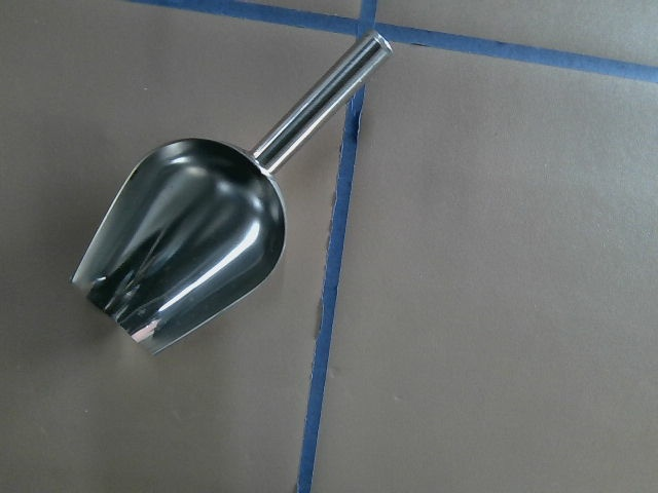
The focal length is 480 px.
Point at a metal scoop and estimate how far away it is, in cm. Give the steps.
Location: (190, 235)
Edge pixels: (108, 314), (383, 39)
Size in the image = sqrt((383 - 108)^2 + (314 - 39)^2) = 389 px
Actual size ≈ 23.3 cm
Depth = focal length * actual size / size in the image = 480 * 23.3 / 389 = 28.8 cm
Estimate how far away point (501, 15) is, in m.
0.306
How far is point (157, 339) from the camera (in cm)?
30.1
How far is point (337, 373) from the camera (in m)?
0.331
